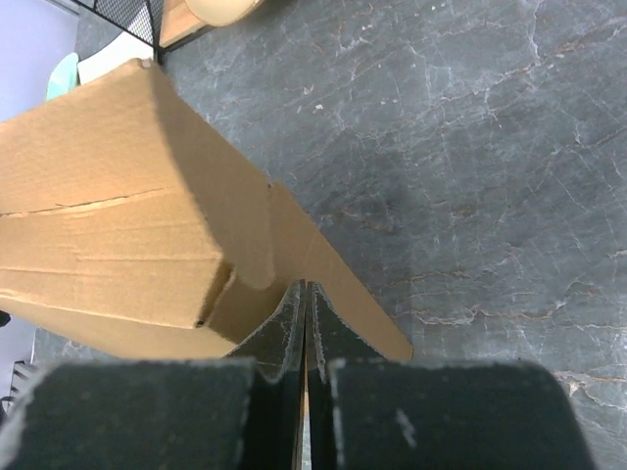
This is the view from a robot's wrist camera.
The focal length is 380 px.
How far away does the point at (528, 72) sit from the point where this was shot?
about 242 millimeters

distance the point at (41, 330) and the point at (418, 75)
about 725 millimeters

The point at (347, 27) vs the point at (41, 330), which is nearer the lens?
the point at (347, 27)

